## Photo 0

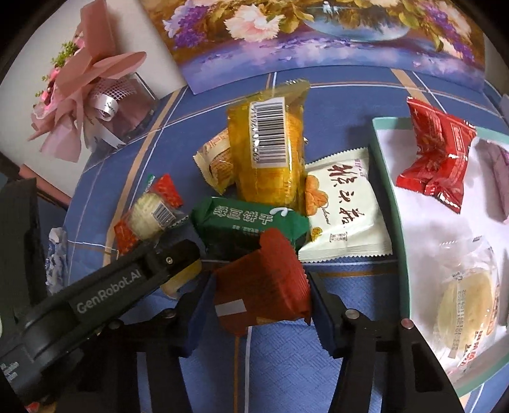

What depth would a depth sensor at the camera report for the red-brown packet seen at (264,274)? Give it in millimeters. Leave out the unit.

97

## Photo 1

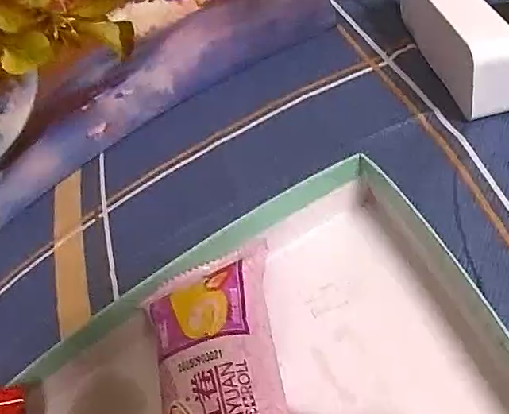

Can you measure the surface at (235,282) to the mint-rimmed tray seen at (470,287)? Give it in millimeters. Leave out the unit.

93

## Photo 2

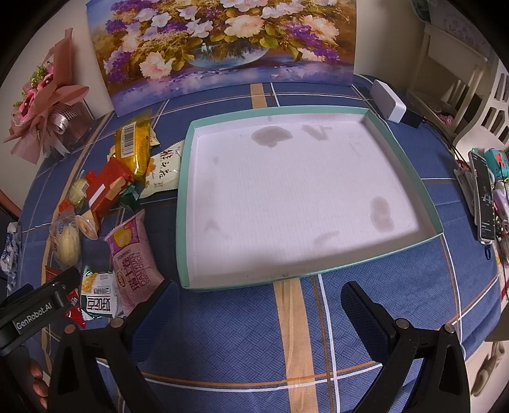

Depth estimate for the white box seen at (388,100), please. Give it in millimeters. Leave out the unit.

260

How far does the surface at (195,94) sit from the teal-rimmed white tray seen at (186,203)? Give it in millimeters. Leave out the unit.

309

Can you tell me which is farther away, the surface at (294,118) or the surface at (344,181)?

surface at (294,118)

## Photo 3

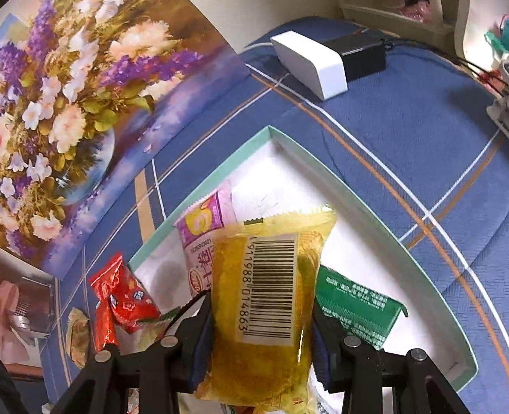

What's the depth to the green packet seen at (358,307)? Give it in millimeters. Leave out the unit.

104

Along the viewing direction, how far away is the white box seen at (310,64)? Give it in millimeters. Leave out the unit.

179

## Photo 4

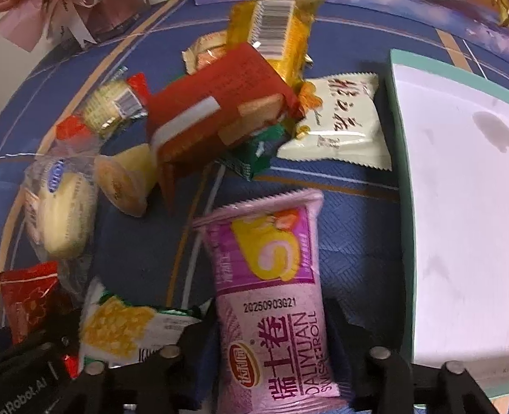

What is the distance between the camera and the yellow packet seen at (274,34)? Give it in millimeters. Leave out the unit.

138

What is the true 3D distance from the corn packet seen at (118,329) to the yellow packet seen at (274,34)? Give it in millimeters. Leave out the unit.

186

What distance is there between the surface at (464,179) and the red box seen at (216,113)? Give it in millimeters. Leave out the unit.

160

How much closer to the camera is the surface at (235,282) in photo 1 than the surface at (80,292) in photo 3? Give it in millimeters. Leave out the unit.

122

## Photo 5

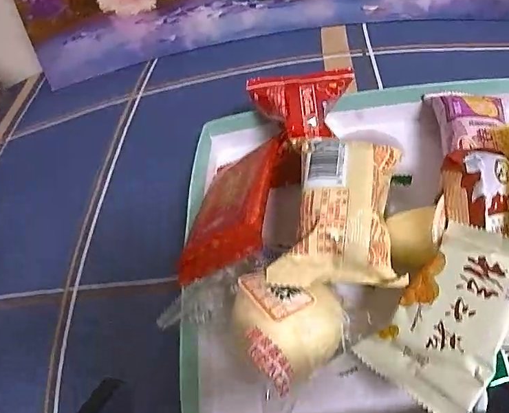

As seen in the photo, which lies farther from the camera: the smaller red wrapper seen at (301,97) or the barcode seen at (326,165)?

smaller red wrapper

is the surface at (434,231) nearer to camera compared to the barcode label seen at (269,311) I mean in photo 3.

Nope

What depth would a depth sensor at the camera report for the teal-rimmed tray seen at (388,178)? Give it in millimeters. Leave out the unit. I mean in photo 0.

113

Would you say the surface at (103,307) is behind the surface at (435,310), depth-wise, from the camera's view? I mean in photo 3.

Yep

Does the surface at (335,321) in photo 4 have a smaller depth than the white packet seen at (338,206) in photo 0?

Yep

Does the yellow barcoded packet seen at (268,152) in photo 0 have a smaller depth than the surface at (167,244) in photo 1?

Yep

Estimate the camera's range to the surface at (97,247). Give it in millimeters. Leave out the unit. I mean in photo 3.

327

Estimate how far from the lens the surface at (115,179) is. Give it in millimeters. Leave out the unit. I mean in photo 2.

174

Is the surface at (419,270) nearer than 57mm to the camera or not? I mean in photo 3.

Nope

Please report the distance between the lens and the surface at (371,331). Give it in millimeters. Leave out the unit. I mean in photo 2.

66

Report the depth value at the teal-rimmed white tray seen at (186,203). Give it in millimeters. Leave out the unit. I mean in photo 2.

208

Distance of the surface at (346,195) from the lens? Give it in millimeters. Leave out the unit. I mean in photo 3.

141

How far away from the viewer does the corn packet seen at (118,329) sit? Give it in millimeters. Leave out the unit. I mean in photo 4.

101

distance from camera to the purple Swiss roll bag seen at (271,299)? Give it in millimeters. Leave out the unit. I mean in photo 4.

92

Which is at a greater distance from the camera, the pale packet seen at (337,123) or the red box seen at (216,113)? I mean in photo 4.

pale packet

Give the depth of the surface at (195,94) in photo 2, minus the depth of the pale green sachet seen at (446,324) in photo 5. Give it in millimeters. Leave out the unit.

185

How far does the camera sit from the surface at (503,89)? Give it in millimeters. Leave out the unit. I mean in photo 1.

220

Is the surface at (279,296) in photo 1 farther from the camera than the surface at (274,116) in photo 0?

Yep

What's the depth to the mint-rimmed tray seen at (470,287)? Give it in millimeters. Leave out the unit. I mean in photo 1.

160

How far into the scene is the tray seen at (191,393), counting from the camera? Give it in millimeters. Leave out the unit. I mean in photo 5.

199

